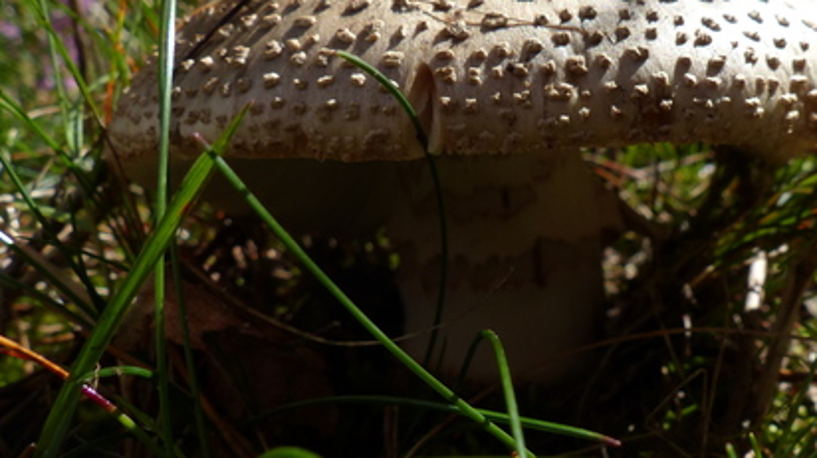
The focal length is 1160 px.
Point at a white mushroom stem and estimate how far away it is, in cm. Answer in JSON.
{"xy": [502, 260], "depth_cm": 19.4}
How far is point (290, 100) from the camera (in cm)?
14.8
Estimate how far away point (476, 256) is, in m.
0.193
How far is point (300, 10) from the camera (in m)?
0.158
